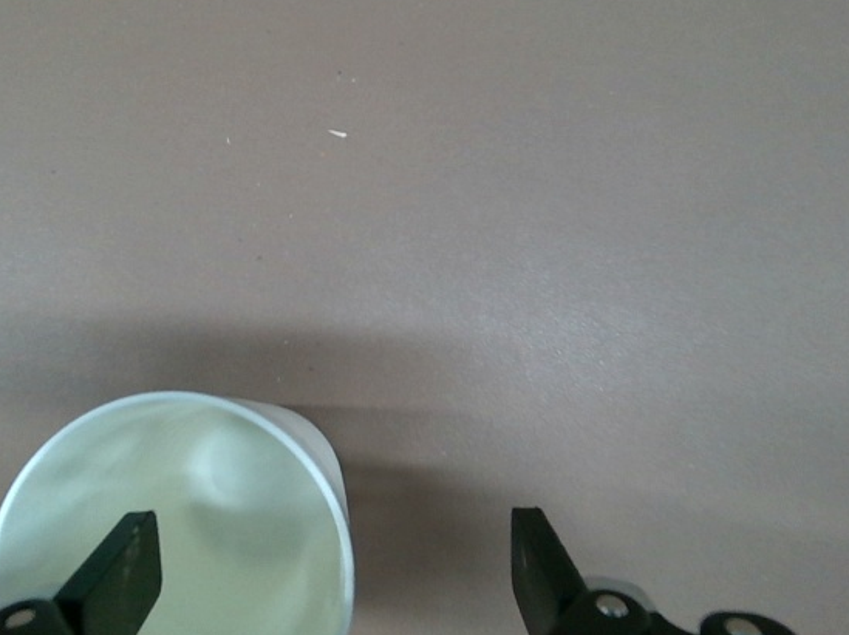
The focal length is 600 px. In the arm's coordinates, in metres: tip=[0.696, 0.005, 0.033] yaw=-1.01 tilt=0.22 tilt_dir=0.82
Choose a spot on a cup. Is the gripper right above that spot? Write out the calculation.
Cup: at (238, 476)
Spot straight below the gripper: (346, 493)
Offset right in the picture ~ -0.036 m
Offset up in the picture ~ 0.005 m
Picture right, in the arm's axes = (cos(yaw), sin(yaw)) = (cos(-1.01), sin(-1.01)) = (0.532, -0.847)
Picture up, in the arm's axes = (-sin(yaw), cos(yaw)) = (0.847, 0.532)
Move = offset right * picture right + offset up * picture up = -0.036 * (0.532, -0.847) + 0.005 * (0.847, 0.532) = (-0.015, 0.033) m
New position = tip + move = (0.696, 0.005) + (-0.015, 0.033) = (0.681, 0.038) m
Length of the move = sqrt((-0.015)**2 + 0.033**2) = 0.036 m
Lined up (within 0.02 m)? 0.036 >= 0.02, so no
